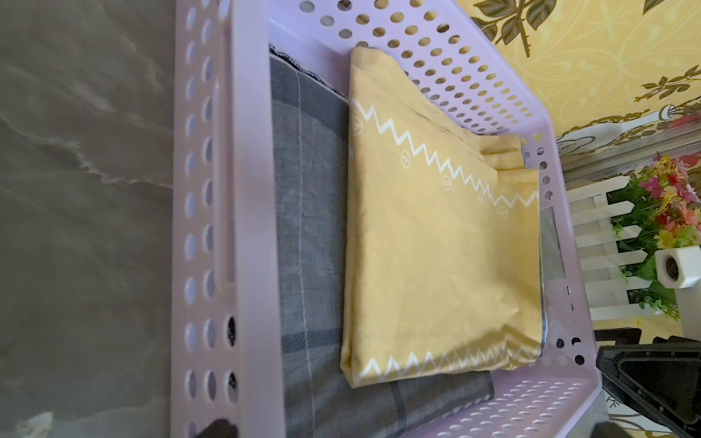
pixel (390, 107) camera range (m):
0.252
pixel (448, 301) vs pixel (402, 300) nearer:
pixel (402, 300)
pixel (269, 183) depth value (m):
0.112
pixel (92, 102) camera range (m):
0.157
pixel (311, 357) observed depth (m):
0.180
pixel (199, 347) z-depth (m):
0.132
